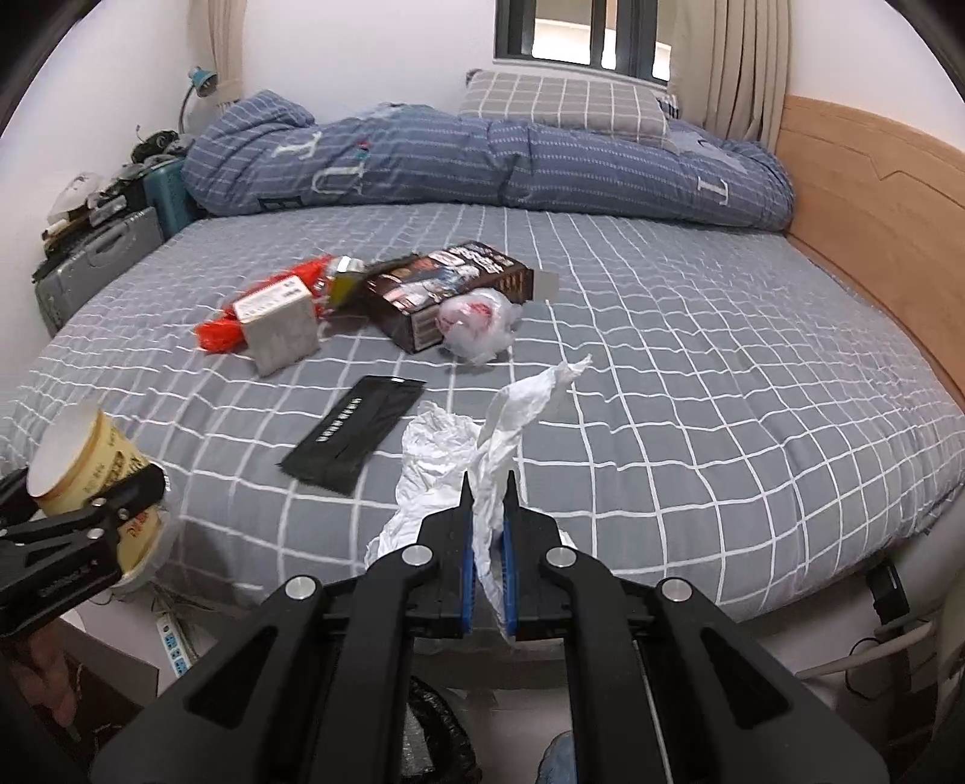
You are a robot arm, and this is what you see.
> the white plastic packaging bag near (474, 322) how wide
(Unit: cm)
My estimate is 6.9 centimetres.
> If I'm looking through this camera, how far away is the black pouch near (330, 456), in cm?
It's 22.2 centimetres away.
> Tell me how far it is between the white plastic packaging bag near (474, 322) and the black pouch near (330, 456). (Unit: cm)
Looks like 15.0 centimetres.
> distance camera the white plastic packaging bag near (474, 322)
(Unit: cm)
29.3 centimetres from the camera.
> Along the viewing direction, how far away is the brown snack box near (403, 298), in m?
0.316 metres, roughly.
